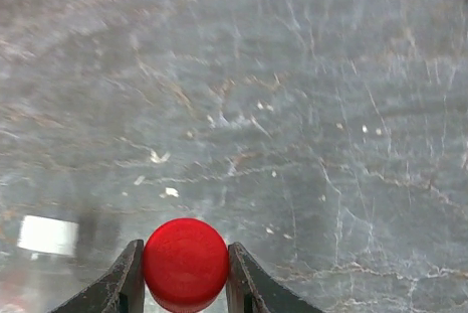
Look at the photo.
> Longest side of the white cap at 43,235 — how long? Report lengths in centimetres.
3 cm
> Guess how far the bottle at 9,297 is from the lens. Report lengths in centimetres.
19 cm
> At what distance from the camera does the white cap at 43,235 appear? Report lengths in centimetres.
21 cm
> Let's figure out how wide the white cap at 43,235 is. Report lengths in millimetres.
18 mm
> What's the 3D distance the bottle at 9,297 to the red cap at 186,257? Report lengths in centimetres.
10 cm
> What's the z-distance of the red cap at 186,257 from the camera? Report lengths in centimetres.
14 cm
